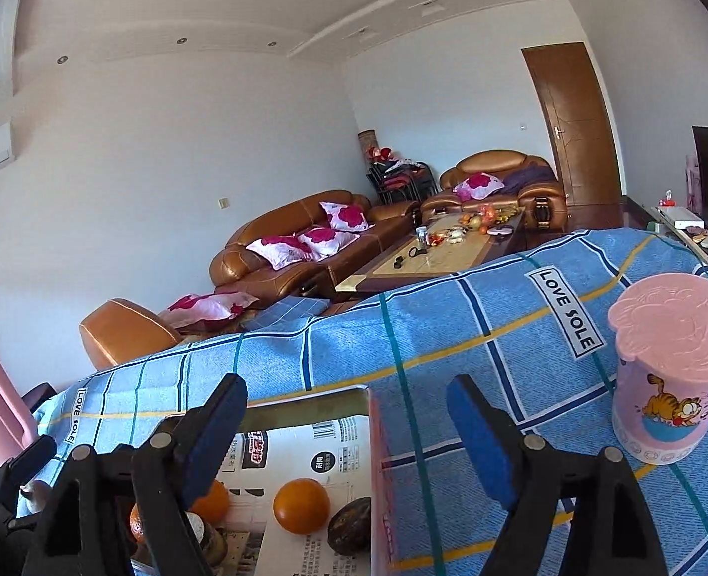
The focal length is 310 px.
From the lens, the surface at x=219, y=477 is about 0.20 m away.
The surface at x=139, y=182 and the surface at x=348, y=164 are 2.71 m apart.
In this image, the depth of the surface at x=348, y=164 is roughly 3.91 m.
The camera sees the surface at x=126, y=199 at a depth of 1.84 m.
Of the surface at x=201, y=115 and the surface at x=388, y=278, the one in front from the camera's view is the surface at x=388, y=278.
